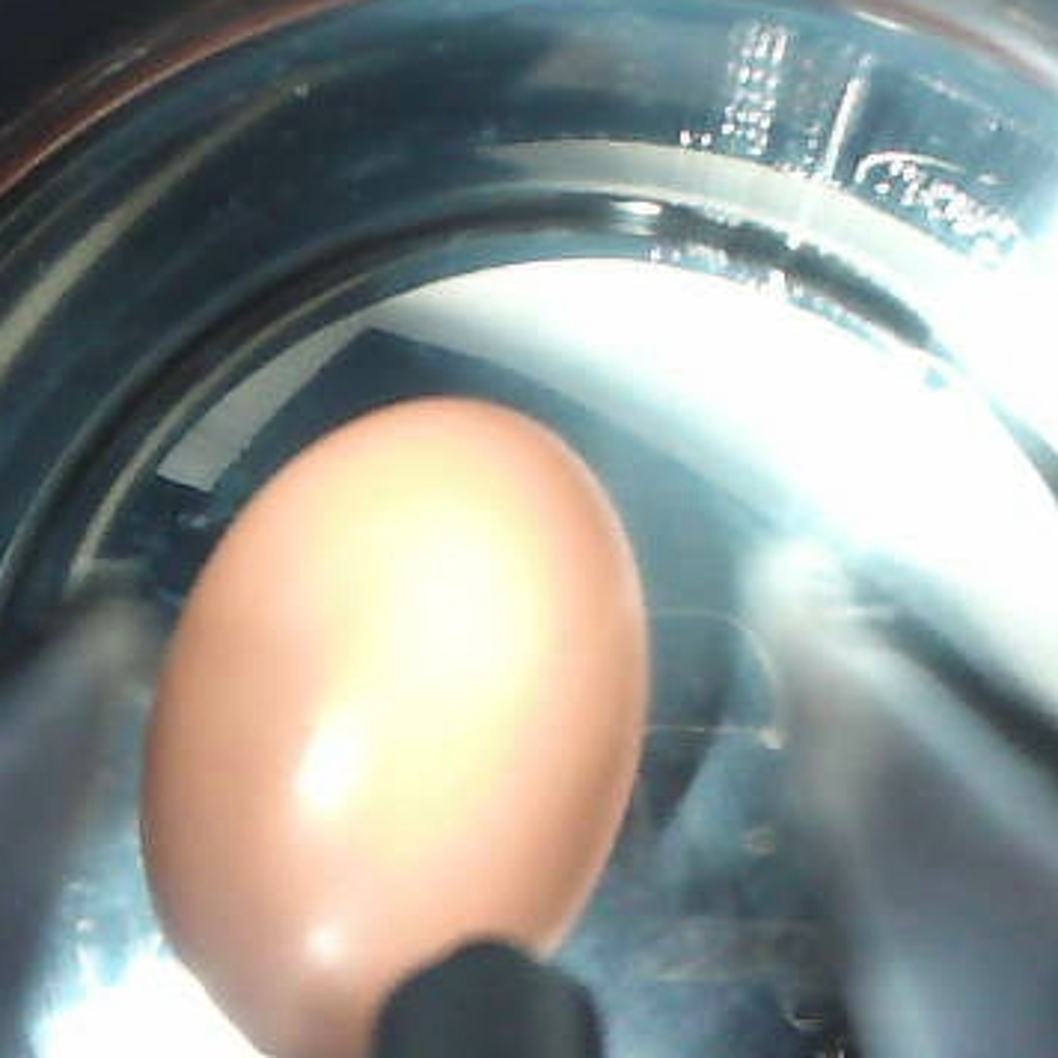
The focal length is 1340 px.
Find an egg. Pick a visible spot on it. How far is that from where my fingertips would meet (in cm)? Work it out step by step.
Where the fingertips would meet: pixel (465, 598), depth ≈ 13.4 cm
Egg: pixel (393, 714), depth ≈ 10.1 cm
Ahead = object depth − fingertip depth = 10.1 − 13.4 = -3.3 cm
Right of the fingertips ≈ -0.5 cm
Down from the fingertips ≈ 0.2 cm
Distance = √(ahead² + right² + down²) = √((-3.3)² + (-0.5)² + 0.2²) = 3.3 cm
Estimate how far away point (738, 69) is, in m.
0.147
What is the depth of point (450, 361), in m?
0.171
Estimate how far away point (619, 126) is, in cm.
15.6
